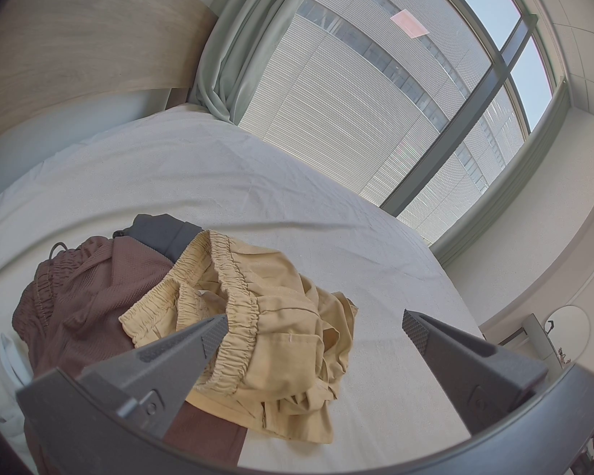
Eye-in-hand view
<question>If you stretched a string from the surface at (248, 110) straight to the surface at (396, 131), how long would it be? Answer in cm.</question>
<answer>100.5cm</answer>
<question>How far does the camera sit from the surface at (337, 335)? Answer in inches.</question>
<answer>10.8in</answer>
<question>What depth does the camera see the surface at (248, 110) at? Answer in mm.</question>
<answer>966mm</answer>
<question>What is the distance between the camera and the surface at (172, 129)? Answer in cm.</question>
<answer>52.7cm</answer>
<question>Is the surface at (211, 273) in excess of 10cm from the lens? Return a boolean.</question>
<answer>true</answer>
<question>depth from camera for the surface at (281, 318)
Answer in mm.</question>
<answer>170mm</answer>
